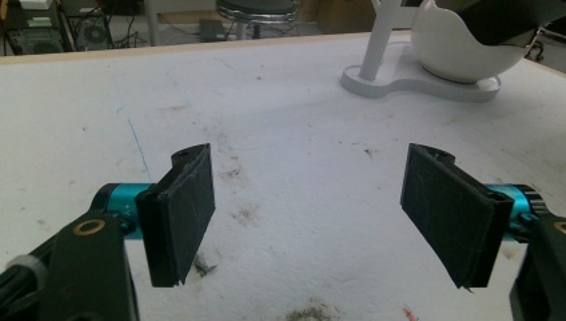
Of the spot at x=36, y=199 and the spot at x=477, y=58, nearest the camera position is the spot at x=36, y=199.
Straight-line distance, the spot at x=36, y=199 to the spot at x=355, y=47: forty-four centimetres.
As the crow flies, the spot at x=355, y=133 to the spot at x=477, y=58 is nineteen centimetres.
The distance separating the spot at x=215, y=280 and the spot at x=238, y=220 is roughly four centimetres.
